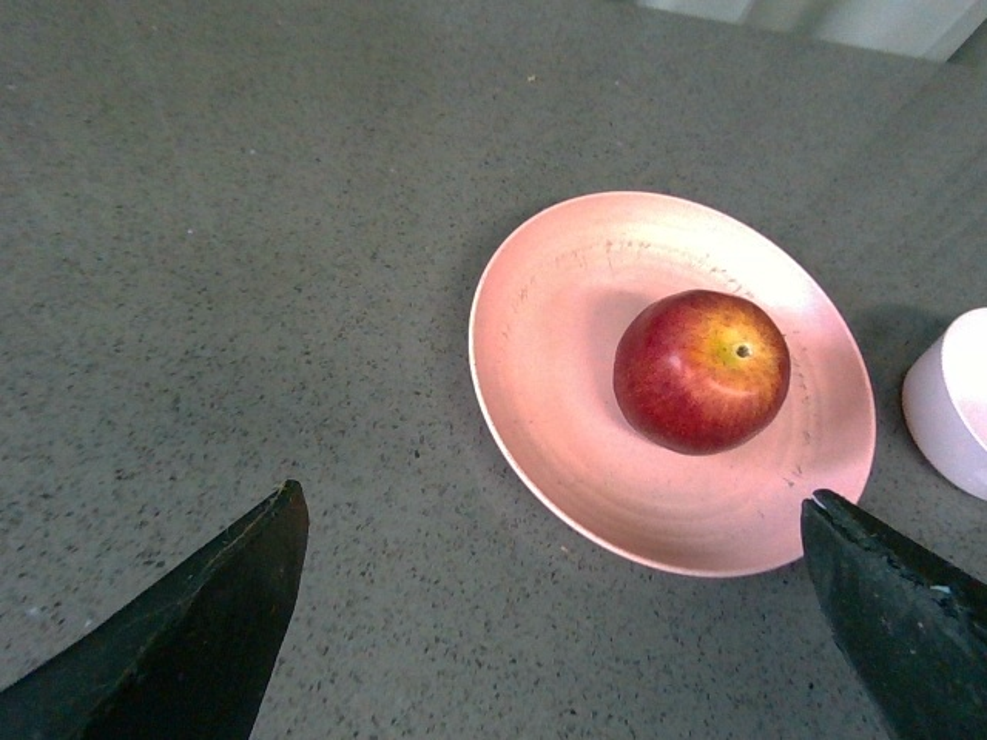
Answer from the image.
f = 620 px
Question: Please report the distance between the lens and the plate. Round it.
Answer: 36 centimetres

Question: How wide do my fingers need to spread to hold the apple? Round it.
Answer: 8 centimetres

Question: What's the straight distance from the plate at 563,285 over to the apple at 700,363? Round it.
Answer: 11 centimetres

